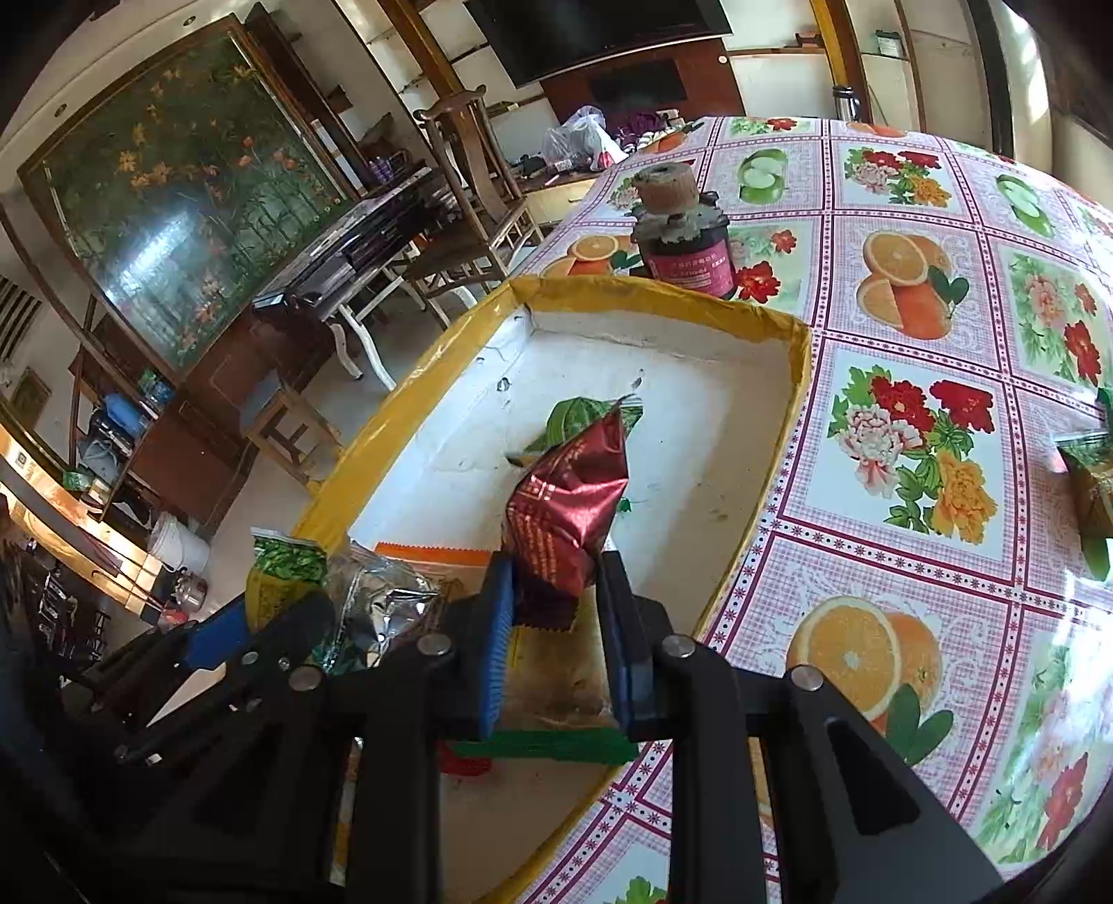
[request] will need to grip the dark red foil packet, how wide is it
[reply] 2.9 cm.
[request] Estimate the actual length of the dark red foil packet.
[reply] 6.1 cm.
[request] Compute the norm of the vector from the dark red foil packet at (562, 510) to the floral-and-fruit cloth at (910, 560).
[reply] 13.6 cm.
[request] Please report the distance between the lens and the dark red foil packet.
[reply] 11.3 cm.
